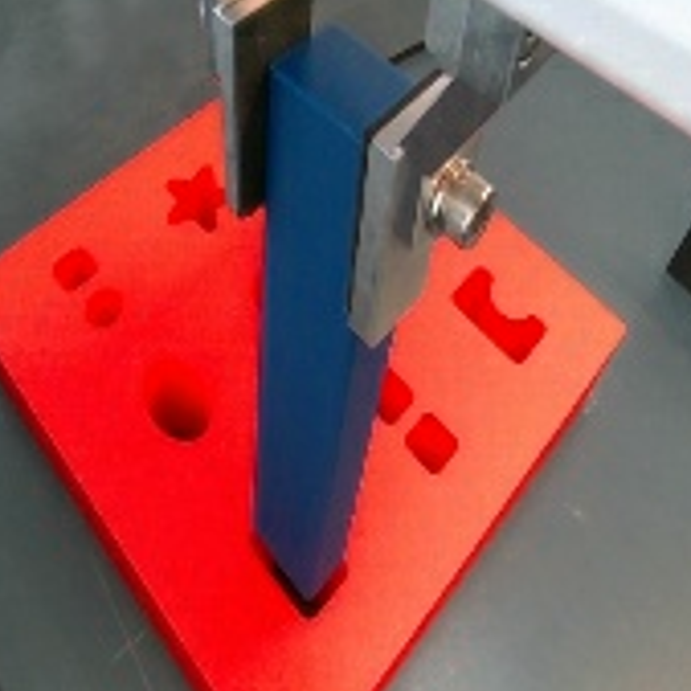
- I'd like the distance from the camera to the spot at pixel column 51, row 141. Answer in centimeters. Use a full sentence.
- Relative to the camera, the spot at pixel column 51, row 141 sits at a depth of 35.7cm.
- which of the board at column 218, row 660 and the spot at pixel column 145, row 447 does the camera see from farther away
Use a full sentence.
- Of the pair the board at column 218, row 660 and the spot at pixel column 145, row 447, the one farther out is the spot at pixel column 145, row 447.
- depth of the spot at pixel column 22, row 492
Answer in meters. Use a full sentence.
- Looking through the camera, the spot at pixel column 22, row 492 is about 0.298m away.
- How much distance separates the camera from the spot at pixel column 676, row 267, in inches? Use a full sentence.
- In this image, the depth of the spot at pixel column 676, row 267 is roughly 16.3in.
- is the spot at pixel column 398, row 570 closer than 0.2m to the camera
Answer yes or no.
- no
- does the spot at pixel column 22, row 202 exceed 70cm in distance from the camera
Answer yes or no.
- no
